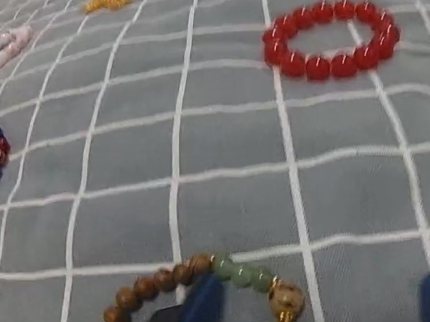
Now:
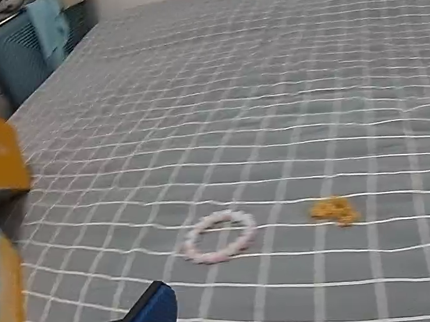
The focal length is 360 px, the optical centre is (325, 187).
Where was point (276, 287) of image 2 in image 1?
[17, 76]
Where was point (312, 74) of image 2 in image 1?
out of view
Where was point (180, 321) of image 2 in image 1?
out of view
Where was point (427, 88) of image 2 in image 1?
out of view
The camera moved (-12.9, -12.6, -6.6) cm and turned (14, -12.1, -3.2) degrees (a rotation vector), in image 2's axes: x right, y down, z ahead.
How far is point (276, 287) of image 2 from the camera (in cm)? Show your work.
In image 1: (17, 76)
Lens distortion: too large to triangulate
Depth by eye ≈ 30.1 cm
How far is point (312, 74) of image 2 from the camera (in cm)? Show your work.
In image 1: out of view, so can't triangulate
Depth by eye ≈ 62.0 cm
